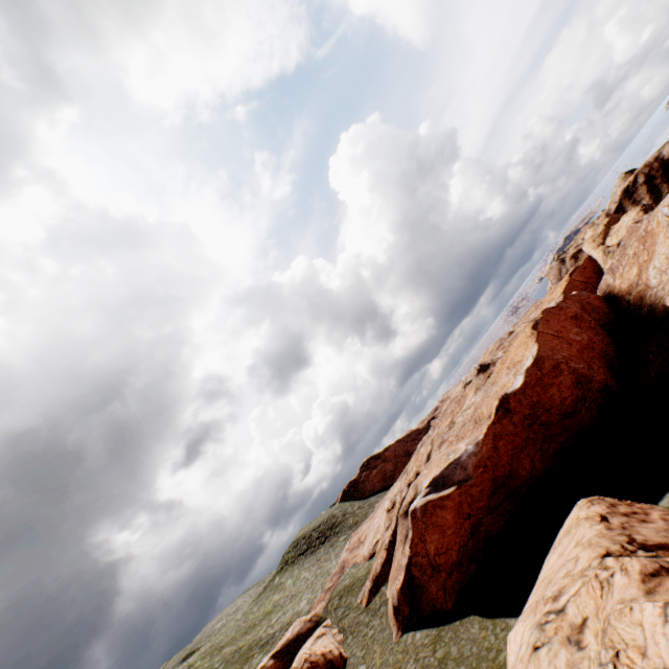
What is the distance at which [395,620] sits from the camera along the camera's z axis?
75.7ft

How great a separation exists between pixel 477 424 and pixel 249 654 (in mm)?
34295

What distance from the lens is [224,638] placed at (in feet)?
158

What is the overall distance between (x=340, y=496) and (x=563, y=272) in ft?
221

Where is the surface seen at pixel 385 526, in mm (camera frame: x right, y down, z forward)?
(5300, 20052, 34969)

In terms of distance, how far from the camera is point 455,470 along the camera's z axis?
81.9ft

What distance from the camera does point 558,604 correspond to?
477 inches

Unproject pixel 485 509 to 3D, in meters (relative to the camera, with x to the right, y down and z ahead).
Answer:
(10.88, 12.61, 24.09)

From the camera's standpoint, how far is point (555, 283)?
238ft

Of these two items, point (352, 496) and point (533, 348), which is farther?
point (352, 496)

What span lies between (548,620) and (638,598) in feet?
11.2

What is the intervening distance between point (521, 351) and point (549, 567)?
63.5 feet

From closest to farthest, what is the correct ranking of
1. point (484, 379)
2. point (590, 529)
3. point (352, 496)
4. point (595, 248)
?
1. point (590, 529)
2. point (484, 379)
3. point (595, 248)
4. point (352, 496)

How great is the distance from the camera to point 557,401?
26.6 m

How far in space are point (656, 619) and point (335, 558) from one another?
46281mm

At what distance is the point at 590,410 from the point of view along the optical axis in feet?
90.6

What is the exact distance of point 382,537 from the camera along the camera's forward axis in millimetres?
33875

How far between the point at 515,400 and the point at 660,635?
759 inches

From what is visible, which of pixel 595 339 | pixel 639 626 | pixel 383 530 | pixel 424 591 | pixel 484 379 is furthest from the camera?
pixel 484 379

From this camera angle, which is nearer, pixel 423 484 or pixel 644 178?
pixel 423 484

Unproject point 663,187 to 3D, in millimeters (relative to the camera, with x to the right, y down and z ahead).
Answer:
(52458, -23435, 53375)

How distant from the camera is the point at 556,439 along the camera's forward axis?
26.9m

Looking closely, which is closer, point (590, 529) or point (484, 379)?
point (590, 529)
